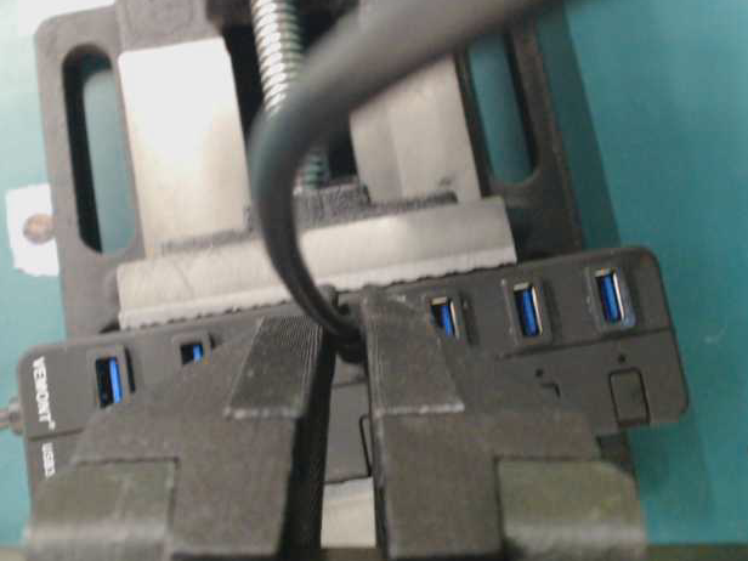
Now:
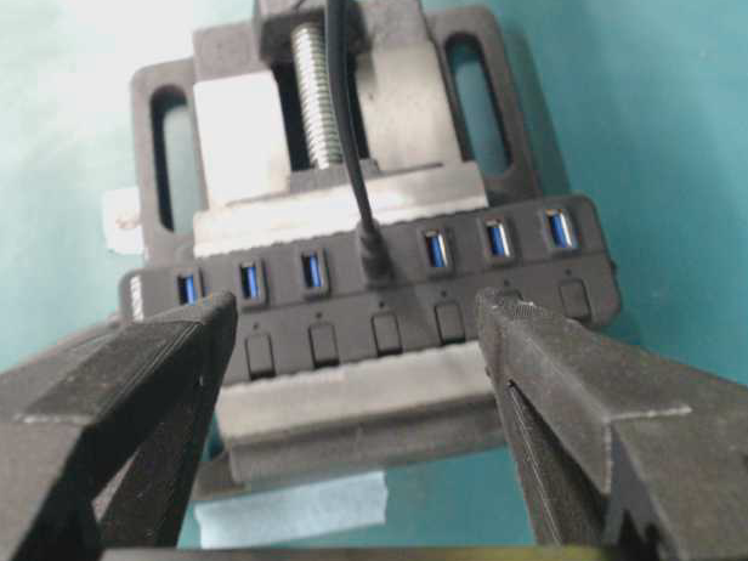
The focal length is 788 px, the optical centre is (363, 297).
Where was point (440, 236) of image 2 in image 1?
[452, 304]
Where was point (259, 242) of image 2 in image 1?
[207, 307]
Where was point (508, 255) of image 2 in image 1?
[542, 333]
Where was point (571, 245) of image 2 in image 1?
[626, 321]
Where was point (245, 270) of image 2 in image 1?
[189, 349]
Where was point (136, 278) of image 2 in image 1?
[40, 361]
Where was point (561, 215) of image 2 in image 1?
[614, 277]
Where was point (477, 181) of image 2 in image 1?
[503, 225]
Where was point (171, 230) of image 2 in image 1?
[97, 248]
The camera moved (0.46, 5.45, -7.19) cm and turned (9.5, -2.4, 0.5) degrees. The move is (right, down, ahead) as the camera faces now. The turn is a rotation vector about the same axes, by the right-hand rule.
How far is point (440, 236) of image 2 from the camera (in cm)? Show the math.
In image 1: (452, 304)
Lens distortion: small
With the camera's turn undone = (452, 304) rotated by (-9.5, 2.4, -0.5) degrees = (488, 436)
Parallax in y = 436 − 236 = 200 px
Pixels from centre = 436 − 297 = 139 px
Depth = (focal length × move down − pixels from centre × move ahead) ÷ parallax = (788 × 5.45 − 139 × (-7.19)) ÷ 200 = (4294.6 − (-999.41)) ÷ 200 = 5294.01 ÷ 200 = 26.5 cm
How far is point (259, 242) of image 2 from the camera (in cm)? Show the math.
In image 1: (207, 307)
Lens distortion: small
With the camera's turn undone = (207, 307) rotated by (-9.5, 2.4, -0.5) degrees = (240, 440)
Parallax in y = 440 − 242 = 198 px
Pixels from centre = 440 − 297 = 143 px
Depth = (focal length × move down − pixels from centre × move ahead) ÷ parallax = (788 × 5.45 − 143 × (-7.19)) ÷ 198 = (4294.6 − (-1028.17)) ÷ 198 = 5322.77 ÷ 198 = 26.9 cm
